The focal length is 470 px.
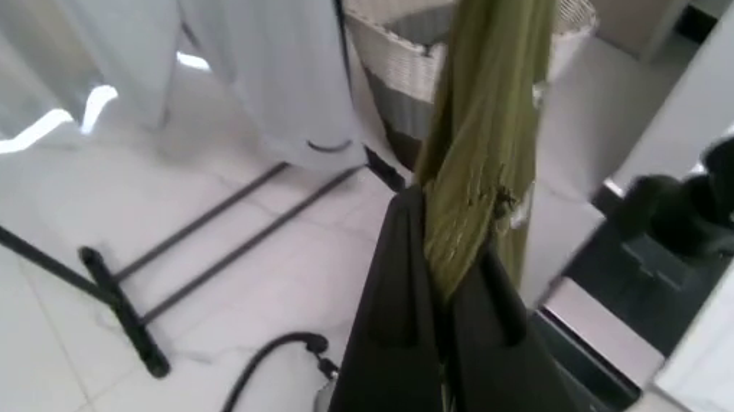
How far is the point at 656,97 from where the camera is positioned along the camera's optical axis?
54.40 inches

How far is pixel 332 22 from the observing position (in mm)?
736

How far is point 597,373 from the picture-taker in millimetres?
522

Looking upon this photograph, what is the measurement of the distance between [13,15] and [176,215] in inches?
25.00

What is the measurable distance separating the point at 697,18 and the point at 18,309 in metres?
2.090

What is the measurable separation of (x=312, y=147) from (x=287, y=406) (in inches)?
21.97

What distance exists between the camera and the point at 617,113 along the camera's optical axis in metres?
1.354

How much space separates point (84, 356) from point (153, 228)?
338 mm

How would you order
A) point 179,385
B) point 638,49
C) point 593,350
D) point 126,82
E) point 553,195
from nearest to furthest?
point 593,350, point 126,82, point 179,385, point 553,195, point 638,49

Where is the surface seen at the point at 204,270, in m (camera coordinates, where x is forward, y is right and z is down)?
(1.155, -0.397, 0.159)

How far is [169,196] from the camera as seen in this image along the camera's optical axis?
127.8 centimetres

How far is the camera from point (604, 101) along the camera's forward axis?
1.378 metres

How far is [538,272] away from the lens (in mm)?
1118

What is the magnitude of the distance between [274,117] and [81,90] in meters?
0.850

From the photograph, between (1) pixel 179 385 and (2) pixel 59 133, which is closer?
(1) pixel 179 385

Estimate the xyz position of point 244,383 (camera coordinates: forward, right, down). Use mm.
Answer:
(1010, -263, 387)

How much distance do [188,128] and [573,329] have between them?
121.3 centimetres

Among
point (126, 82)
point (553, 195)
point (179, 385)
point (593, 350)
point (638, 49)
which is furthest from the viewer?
point (638, 49)

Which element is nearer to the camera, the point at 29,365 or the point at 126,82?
the point at 126,82

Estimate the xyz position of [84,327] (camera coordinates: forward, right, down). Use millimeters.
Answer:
(1096, -655, 284)

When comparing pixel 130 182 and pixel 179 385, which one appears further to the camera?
pixel 130 182

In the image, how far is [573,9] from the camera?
0.978 meters

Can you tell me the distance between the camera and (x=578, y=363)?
1.722 ft
